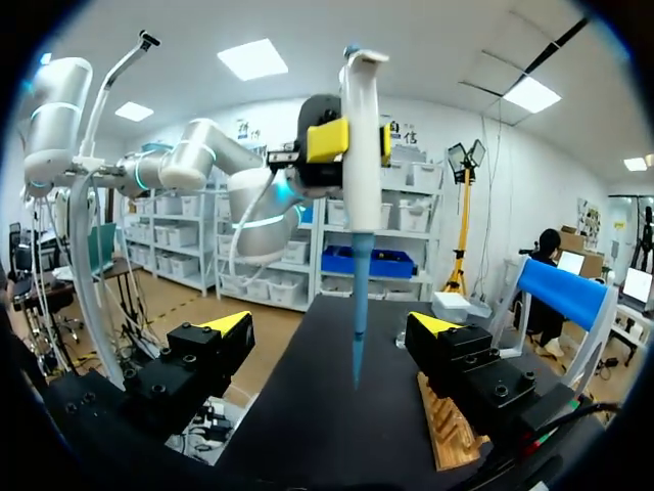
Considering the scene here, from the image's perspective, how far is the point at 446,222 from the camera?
2.279 metres

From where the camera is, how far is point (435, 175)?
1.795 metres

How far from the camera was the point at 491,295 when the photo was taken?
2243mm

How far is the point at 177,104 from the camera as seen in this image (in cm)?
216.0

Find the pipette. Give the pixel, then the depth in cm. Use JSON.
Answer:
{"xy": [363, 133], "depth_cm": 12.3}

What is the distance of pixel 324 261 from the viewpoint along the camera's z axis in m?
1.972

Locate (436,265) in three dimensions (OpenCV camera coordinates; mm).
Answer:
(1036, 259, 1937)

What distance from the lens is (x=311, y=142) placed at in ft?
0.487

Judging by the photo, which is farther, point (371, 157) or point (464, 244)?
point (464, 244)

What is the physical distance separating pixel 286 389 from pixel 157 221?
3.492 m

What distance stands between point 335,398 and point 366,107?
419 mm

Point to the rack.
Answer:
(446,425)

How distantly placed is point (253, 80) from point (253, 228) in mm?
2625

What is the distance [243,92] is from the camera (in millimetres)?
2229

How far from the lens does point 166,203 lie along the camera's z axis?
227.6 cm

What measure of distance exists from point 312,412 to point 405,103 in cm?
293.5

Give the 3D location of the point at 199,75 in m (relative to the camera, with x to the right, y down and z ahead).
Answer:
(-1.547, -1.923, 1.616)

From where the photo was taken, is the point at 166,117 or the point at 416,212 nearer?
the point at 416,212

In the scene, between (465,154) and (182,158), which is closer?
(182,158)
